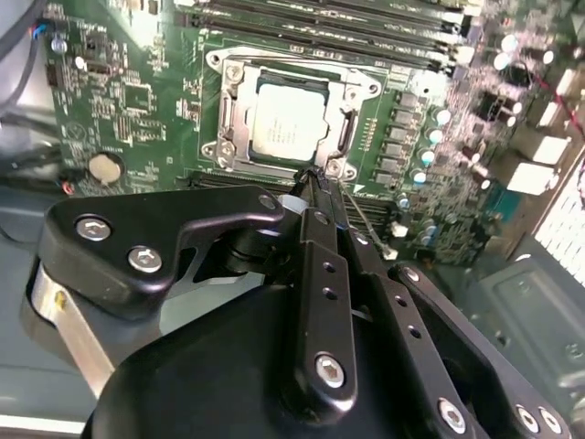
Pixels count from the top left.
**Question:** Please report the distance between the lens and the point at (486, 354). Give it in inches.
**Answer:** 3.8 in

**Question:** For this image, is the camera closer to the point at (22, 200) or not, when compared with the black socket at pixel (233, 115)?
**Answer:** No

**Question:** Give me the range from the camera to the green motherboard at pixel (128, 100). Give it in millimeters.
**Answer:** 220 mm

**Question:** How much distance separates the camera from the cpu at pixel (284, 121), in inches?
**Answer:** 8.6 in

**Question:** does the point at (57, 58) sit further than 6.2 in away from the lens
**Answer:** Yes

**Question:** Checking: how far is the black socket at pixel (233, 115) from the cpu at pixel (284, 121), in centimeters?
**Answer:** 3.1 cm

